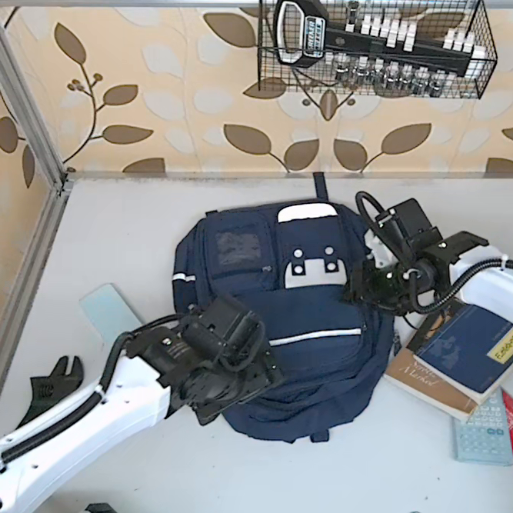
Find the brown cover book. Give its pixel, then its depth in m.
(411, 376), 0.911 m
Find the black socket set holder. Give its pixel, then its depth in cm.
(380, 54), 87.6 cm
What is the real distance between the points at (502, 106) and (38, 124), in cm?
93.6
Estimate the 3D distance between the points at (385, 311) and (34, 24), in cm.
78.9
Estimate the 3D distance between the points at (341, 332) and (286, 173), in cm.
47.6
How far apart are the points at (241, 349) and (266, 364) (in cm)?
10.3
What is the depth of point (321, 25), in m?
0.855
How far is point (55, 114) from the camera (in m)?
1.151
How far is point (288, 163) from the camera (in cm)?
124.8
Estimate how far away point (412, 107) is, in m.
1.137
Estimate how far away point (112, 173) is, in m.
1.258
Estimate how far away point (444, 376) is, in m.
0.890
